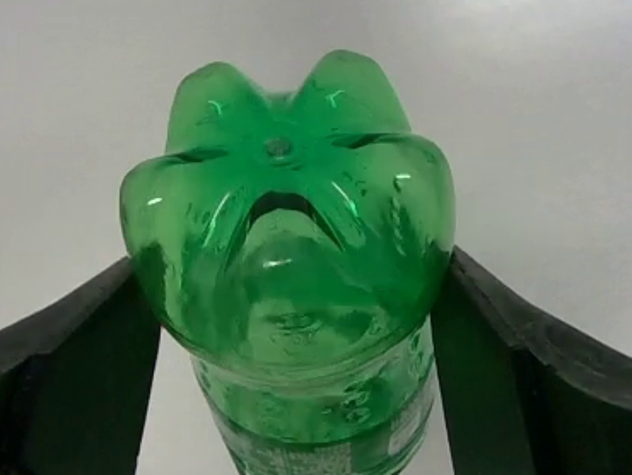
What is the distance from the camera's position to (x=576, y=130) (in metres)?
0.292

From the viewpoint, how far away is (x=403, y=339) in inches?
5.12

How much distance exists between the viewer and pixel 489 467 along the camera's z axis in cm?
10.2

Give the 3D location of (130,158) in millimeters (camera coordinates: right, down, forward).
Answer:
(-99, -43, 358)

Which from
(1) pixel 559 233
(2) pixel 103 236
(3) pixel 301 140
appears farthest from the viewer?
(2) pixel 103 236

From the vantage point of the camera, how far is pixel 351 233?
114 mm

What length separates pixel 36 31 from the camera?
0.359 m

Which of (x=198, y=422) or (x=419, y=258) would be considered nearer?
(x=419, y=258)

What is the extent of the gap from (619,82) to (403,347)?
206 mm

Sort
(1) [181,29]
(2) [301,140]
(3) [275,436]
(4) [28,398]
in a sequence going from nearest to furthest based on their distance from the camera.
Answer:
(4) [28,398] < (2) [301,140] < (3) [275,436] < (1) [181,29]

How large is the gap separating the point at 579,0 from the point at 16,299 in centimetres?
34.3

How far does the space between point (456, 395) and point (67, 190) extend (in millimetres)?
304

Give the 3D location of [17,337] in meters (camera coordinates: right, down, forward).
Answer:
(-0.042, 0.014, 0.096)

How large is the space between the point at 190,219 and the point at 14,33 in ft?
1.010

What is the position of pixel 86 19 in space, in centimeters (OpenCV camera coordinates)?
(-12.2, -11.6, 34.9)

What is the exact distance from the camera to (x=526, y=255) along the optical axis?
0.310 m

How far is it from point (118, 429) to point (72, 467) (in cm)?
2.1

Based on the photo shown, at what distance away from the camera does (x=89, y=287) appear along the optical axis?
0.118 metres

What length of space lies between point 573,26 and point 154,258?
23.4cm

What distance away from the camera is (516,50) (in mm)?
291

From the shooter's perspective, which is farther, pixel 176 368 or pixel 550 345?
pixel 176 368

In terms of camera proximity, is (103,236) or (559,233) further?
(103,236)

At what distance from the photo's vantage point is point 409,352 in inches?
5.47
